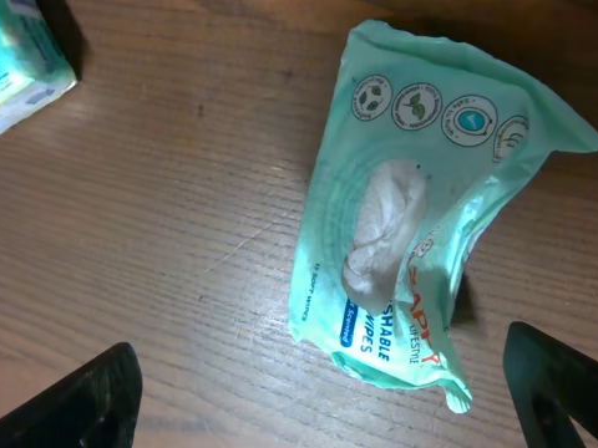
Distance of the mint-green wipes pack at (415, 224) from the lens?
about 5 in
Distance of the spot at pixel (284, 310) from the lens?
about 7 in
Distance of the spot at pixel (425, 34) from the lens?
about 5 in
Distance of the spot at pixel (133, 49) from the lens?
about 6 in
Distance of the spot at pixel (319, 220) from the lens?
about 5 in
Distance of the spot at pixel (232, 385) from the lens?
about 7 in
